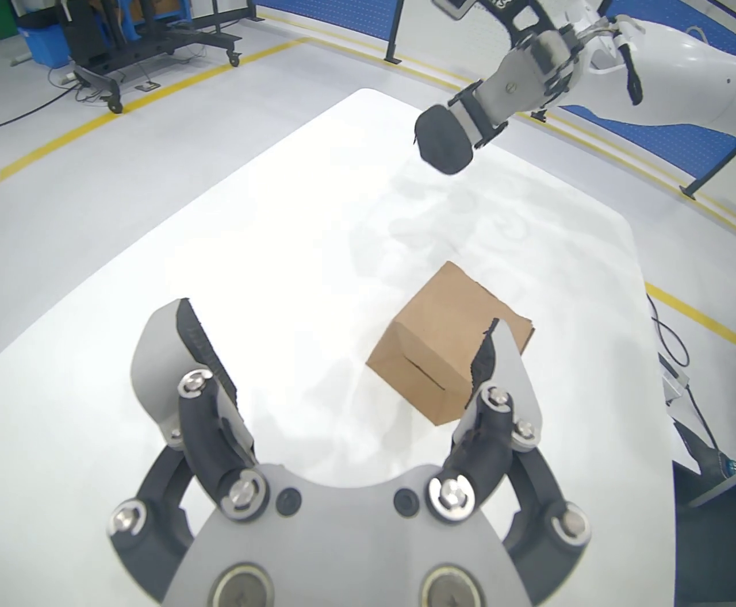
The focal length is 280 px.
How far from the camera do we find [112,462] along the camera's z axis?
17.2 centimetres

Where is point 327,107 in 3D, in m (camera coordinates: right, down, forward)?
(-0.158, -1.322, 1.766)

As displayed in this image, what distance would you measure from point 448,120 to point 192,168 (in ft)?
4.61

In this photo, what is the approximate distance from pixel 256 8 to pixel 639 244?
393.8 cm

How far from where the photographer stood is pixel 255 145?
1.42 m

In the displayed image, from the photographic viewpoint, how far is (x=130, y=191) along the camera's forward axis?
44.19 inches

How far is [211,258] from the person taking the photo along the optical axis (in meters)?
0.27

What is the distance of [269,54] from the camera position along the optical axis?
213.1 centimetres

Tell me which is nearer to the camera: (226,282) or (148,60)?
(226,282)

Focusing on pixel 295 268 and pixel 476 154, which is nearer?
pixel 295 268

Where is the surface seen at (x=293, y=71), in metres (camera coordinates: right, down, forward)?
(-0.440, -1.797, 2.005)

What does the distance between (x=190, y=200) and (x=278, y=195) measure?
1056mm

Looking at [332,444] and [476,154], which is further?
[476,154]

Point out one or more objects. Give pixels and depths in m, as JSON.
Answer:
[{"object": "carton", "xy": [454, 350], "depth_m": 0.175}]

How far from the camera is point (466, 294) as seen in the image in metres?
0.20

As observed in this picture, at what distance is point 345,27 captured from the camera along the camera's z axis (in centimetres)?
240.3

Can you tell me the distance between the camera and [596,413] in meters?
0.27

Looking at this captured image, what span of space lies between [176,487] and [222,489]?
0.092ft
